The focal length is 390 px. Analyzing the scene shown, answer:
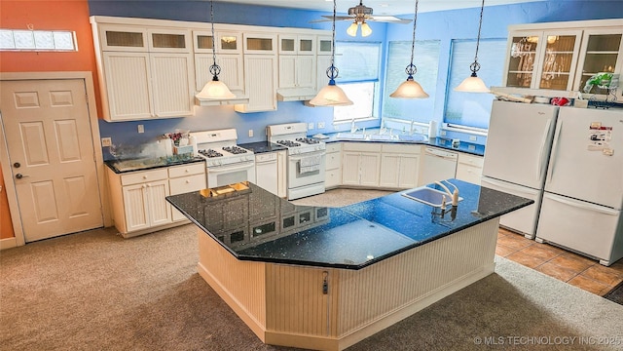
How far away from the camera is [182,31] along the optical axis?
200 inches

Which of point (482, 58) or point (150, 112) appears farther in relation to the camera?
point (482, 58)

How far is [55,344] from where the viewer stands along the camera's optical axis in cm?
317

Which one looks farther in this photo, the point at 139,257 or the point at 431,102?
the point at 431,102

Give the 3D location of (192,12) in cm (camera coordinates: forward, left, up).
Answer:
(542, 164, 224)

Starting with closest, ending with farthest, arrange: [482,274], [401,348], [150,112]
1. [401,348]
2. [482,274]
3. [150,112]

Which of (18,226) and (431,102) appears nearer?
(18,226)

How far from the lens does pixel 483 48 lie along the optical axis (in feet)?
20.4

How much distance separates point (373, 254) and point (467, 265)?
5.88ft

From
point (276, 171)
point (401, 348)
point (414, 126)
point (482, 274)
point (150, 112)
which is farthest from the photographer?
point (414, 126)

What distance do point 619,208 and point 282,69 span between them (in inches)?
185

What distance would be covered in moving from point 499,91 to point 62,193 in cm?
595

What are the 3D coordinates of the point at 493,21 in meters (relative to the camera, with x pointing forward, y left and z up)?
(5.93, -2.73, 2.31)

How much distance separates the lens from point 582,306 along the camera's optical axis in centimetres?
379

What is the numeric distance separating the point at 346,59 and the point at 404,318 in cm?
503

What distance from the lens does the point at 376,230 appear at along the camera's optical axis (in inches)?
124

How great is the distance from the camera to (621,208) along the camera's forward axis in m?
4.37

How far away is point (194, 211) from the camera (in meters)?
3.46

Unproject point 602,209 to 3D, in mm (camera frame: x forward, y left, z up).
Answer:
(4469, -3298, -381)

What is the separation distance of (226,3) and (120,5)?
4.67 ft

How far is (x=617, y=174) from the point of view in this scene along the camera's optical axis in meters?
4.34

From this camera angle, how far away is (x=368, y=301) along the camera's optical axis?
3.24m

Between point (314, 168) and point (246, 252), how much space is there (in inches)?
151
